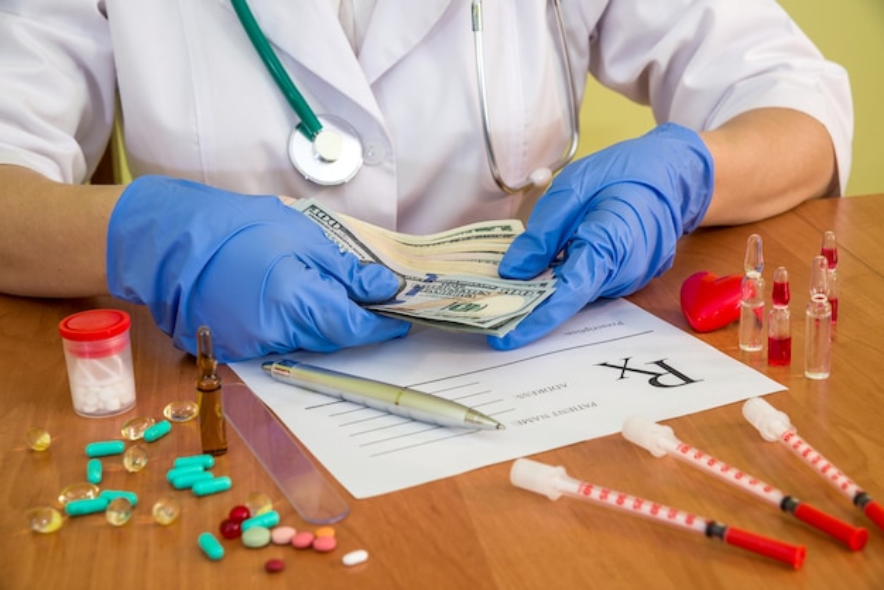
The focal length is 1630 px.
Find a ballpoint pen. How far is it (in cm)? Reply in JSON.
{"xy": [380, 395], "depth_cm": 81.6}
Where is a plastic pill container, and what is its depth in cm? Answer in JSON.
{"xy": [99, 362], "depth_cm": 82.2}
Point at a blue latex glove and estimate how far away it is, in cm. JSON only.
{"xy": [240, 273], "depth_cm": 87.1}
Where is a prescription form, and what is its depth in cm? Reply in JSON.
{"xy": [506, 388], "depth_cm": 84.0}
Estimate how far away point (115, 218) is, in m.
0.899
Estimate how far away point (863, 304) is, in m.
0.935
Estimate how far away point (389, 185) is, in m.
1.094
